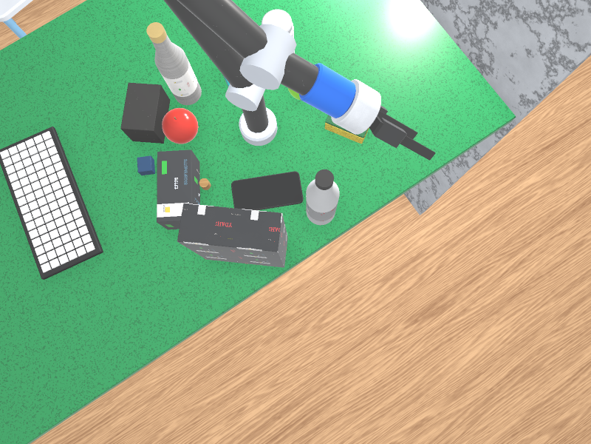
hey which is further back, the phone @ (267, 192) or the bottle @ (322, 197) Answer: The phone
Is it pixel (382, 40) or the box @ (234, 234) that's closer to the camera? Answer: The box @ (234, 234)
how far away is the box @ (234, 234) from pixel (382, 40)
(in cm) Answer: 59.9 cm
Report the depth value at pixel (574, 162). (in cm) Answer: 196.1 cm
